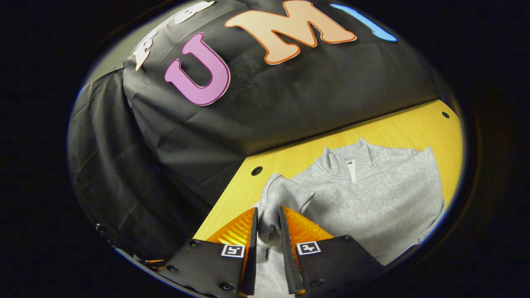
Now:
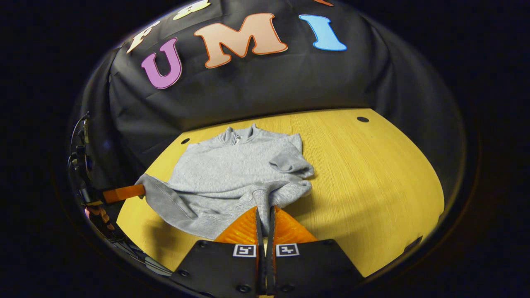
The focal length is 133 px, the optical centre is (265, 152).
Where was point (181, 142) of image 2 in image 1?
[251, 172]
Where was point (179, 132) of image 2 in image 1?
[243, 158]
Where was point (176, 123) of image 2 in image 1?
[237, 148]
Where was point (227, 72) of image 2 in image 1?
[298, 69]
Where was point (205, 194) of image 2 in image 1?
hidden
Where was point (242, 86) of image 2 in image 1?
[327, 86]
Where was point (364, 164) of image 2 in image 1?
out of view
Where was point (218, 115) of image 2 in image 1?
[301, 130]
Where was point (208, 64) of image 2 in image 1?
[269, 59]
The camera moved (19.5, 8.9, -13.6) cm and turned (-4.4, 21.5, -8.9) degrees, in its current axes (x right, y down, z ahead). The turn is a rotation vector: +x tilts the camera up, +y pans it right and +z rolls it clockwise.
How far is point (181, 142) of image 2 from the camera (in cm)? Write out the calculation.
Match in image 1: (251, 172)
Lens distortion: too large to triangulate
Depth ≈ 57.9 cm
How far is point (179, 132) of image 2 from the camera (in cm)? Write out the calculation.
Match in image 1: (243, 158)
Lens distortion: too large to triangulate
Depth ≈ 66.6 cm
